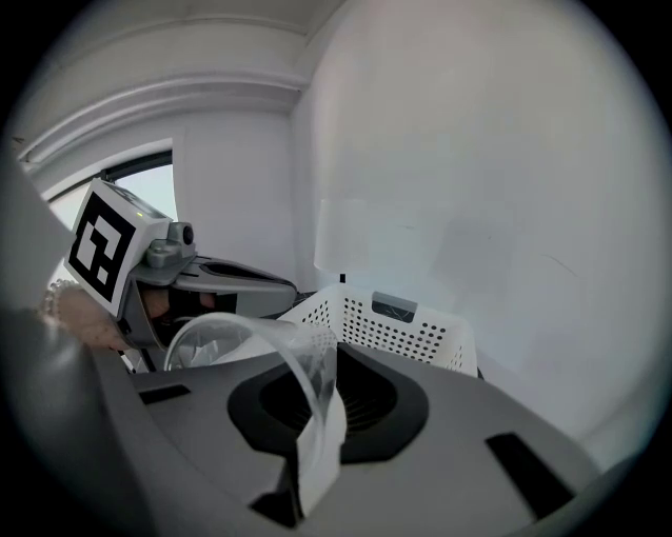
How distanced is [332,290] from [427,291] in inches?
14.87

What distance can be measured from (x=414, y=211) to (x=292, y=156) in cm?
133.4

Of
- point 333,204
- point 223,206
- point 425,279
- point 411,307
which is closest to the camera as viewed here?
point 411,307

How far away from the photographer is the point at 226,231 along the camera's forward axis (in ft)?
4.300

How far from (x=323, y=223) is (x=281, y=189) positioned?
1356 millimetres

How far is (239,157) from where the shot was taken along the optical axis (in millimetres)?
1135

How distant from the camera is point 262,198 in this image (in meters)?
1.381

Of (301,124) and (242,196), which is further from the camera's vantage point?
(242,196)

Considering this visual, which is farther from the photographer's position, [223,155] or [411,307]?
[223,155]

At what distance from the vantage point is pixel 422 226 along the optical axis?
18.65 inches

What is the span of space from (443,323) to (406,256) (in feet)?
1.215

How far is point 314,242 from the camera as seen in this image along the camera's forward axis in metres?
1.219

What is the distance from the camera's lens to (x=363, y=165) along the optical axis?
24.19 inches

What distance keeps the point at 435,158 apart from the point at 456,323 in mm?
458

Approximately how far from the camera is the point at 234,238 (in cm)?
137.3

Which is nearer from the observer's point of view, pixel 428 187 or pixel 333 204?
pixel 333 204

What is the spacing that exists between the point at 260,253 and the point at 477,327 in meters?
1.731

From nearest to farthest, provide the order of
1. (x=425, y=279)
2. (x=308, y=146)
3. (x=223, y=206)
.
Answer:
(x=425, y=279)
(x=308, y=146)
(x=223, y=206)

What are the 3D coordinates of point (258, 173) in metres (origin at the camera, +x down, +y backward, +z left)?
(-0.896, -1.274, 0.727)

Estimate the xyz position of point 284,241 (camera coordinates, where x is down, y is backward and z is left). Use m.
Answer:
(-0.287, -1.640, 0.546)

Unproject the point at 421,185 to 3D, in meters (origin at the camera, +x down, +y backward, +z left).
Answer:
(-0.263, -0.437, -0.273)

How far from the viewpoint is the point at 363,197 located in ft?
2.188

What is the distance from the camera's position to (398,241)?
0.568 metres
